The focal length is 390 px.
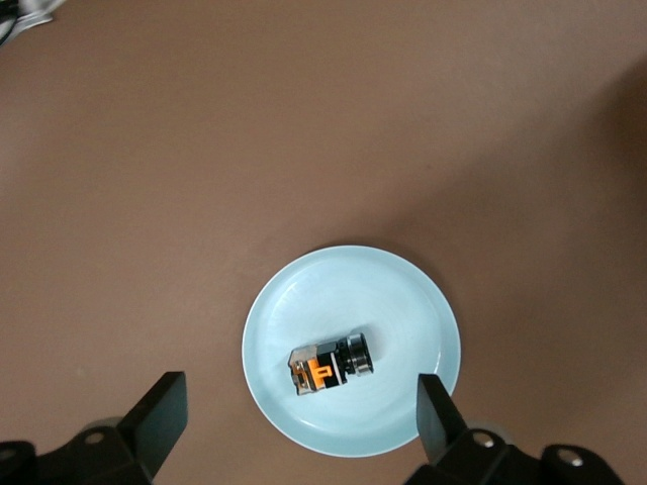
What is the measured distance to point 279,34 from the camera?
1.090 ft

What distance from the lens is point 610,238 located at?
1.099 feet

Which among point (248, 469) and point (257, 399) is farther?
point (248, 469)

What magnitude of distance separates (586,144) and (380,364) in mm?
258

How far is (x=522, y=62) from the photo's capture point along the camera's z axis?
1.071 ft

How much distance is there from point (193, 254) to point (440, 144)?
9.27 inches

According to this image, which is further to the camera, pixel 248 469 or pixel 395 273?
pixel 248 469

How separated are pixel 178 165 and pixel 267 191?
0.269 ft

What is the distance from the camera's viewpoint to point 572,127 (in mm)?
329

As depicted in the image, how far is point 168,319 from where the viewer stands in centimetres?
35.4

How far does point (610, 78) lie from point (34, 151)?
0.501m

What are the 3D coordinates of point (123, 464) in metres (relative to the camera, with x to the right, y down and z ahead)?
(-0.047, 0.050, 0.089)

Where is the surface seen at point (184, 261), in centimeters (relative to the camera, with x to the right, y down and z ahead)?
(-12.7, 1.3, 34.9)

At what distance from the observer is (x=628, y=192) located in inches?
13.05

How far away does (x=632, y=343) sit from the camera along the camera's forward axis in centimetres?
34.1

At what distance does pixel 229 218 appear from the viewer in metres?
0.345

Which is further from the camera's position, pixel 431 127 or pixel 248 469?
pixel 248 469

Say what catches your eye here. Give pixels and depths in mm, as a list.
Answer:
- pale blue plate (304, 304): 341 mm
- black-and-orange switch (331, 365): 314 mm
